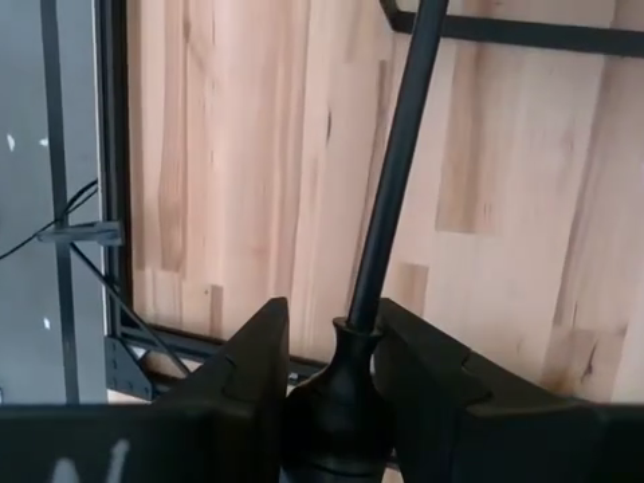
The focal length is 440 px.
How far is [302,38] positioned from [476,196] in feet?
0.597

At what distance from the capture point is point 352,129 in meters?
0.344

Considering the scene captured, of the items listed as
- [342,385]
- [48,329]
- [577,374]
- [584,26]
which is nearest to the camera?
[342,385]

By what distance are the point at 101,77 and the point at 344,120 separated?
0.742 feet

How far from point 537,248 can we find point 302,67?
0.224 metres

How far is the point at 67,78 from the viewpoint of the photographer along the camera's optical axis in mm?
1412

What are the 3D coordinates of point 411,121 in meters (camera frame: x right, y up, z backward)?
(0.018, 0.024, -0.088)

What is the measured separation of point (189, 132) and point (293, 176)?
10.6 centimetres

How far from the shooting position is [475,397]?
6.1 centimetres

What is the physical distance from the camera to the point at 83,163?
144.6 cm

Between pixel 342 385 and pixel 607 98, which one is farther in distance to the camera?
pixel 607 98

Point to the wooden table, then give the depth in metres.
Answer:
(236,160), 0.377 metres

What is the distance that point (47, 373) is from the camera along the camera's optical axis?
1.686 meters

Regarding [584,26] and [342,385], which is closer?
[342,385]

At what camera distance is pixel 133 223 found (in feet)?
1.368

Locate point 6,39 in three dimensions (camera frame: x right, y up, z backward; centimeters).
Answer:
(-112.2, 71.9, -146.1)

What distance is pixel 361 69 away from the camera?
0.334 m

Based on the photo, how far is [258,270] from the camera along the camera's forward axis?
1.271ft

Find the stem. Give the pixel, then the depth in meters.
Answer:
(393, 160), 0.089 meters
